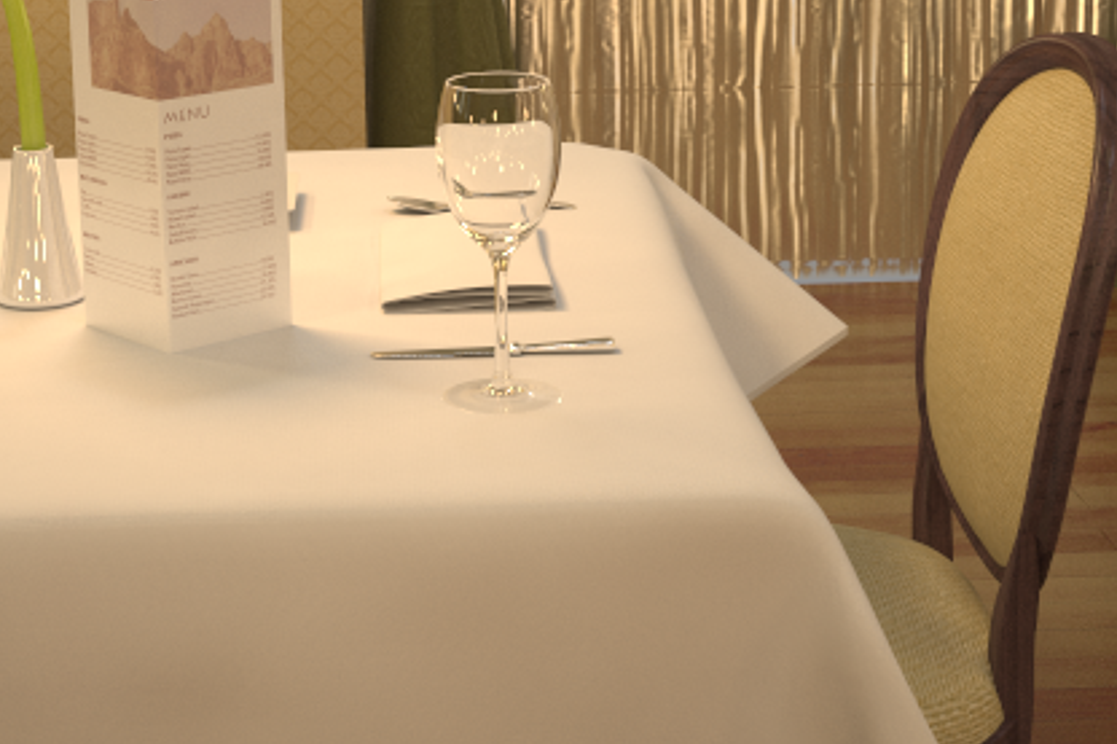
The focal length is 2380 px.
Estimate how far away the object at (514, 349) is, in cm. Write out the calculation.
Edges: (373, 356), (617, 345)
True size ≈ 18.5 cm
Size in the image = √((617 - 373)² + (356 - 345)²) = 244 px
Distance = focal length · true size / size in the image = 2380 · 18.5 / 244 = 180.5 cm
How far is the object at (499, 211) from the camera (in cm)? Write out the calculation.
Edges: (497, 71), (497, 413)
True size ≈ 24.0 cm
Size in the image = 413 - 71 = 342 px
Distance = focal length · true size / size in the image = 2380 · 24.0 / 342 = 167.0 cm
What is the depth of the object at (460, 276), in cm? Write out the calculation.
Edges: (379, 263), (546, 259)
True size ≈ 14.4 cm
Size in the image = √((546 - 379)² + (263 - 259)²) = 167 px
Distance = focal length · true size / size in the image = 2380 · 14.4 / 167 = 205.2 cm
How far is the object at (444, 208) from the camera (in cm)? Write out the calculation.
Edges: (388, 201), (574, 208)
True size ≈ 17.7 cm
Size in the image = √((574 - 388)² + (208 - 201)²) = 186 px
Distance = focal length · true size / size in the image = 2380 · 17.7 / 186 = 226.5 cm
